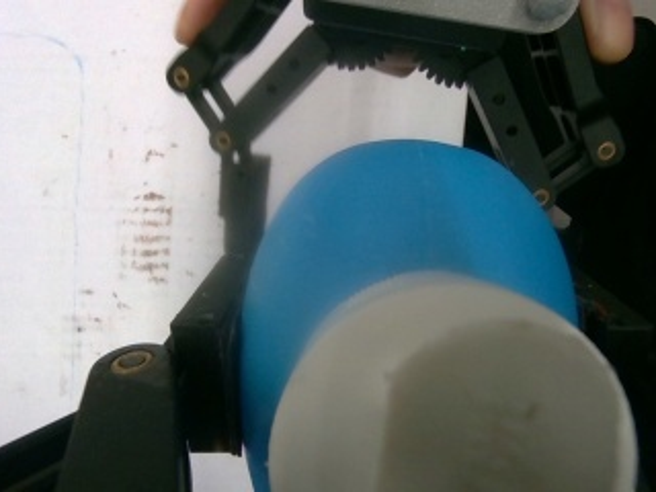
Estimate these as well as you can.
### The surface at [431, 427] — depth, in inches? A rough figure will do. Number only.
2

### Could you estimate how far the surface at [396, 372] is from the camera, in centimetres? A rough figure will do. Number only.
5

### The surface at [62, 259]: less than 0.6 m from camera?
yep

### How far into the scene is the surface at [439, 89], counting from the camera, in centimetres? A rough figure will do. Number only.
34

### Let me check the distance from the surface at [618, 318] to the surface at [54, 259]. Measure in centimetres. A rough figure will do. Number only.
40

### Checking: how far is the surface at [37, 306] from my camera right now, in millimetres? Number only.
371

